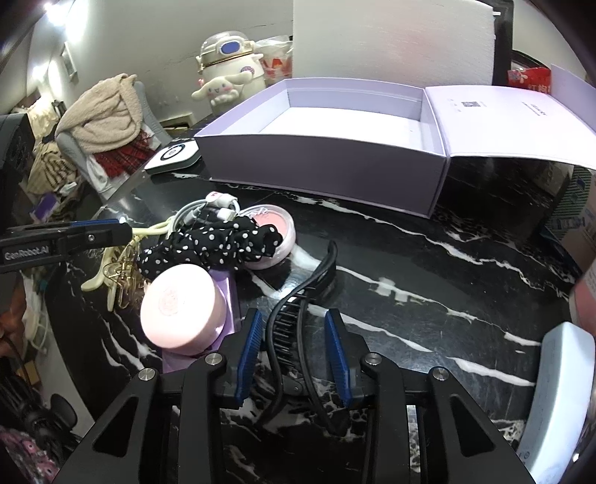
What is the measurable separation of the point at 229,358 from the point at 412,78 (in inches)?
15.37

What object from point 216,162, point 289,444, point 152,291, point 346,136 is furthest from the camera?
point 346,136

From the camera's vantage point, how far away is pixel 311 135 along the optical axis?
5.79 inches

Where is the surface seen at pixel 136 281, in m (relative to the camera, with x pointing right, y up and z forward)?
(-0.127, -0.022, 0.153)

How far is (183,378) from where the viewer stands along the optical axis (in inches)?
2.38

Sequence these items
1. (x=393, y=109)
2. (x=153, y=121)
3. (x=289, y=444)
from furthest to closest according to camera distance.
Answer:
(x=153, y=121), (x=393, y=109), (x=289, y=444)

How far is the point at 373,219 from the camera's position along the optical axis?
0.169m

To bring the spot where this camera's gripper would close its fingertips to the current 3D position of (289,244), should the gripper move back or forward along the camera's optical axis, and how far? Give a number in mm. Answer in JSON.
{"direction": "forward", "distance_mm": 27}

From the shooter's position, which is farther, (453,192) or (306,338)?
(453,192)

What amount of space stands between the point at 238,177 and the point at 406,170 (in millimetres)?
155

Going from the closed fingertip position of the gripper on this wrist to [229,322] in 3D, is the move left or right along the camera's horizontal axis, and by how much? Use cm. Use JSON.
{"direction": "left", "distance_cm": 3.7}

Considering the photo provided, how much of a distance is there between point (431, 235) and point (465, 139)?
0.261 ft

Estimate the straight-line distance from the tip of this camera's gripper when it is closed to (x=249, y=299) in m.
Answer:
0.035

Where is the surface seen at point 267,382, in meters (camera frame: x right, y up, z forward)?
(-0.015, -0.071, 0.113)

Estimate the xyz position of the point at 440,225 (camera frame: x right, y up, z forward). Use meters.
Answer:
(0.117, 0.023, 0.155)

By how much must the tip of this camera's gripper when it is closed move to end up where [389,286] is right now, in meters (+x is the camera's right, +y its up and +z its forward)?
(0.059, 0.016, 0.006)

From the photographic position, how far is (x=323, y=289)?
141mm

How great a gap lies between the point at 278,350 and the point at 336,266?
0.219ft

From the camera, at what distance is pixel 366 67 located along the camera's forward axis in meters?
0.260

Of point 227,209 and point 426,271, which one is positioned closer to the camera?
point 426,271

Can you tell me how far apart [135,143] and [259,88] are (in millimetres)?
710

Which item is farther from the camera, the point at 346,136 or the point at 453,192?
the point at 346,136

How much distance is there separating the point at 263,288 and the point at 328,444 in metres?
0.104

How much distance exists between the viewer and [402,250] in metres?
0.148

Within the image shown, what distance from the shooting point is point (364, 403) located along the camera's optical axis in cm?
6.0

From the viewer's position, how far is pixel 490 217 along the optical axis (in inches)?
5.94

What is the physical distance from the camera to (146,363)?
0.408 ft
